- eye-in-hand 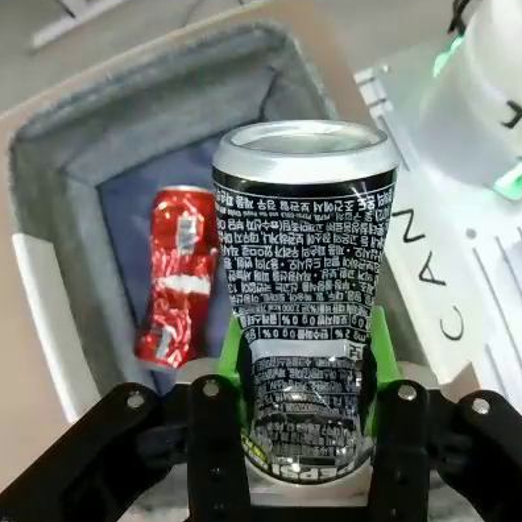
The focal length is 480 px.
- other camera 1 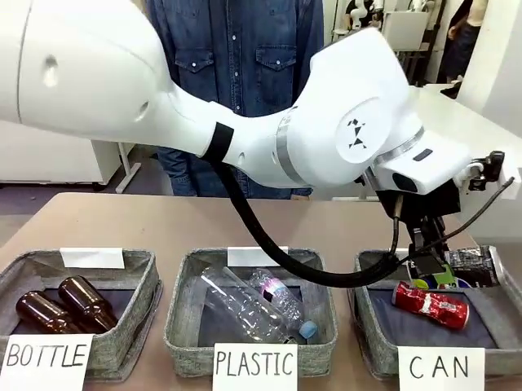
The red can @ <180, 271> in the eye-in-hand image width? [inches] 1.8 inches
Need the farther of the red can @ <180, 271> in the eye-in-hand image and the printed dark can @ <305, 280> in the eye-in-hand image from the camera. The red can
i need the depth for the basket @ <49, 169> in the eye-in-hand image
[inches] 14.0 inches
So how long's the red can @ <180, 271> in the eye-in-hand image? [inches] 5.1 inches
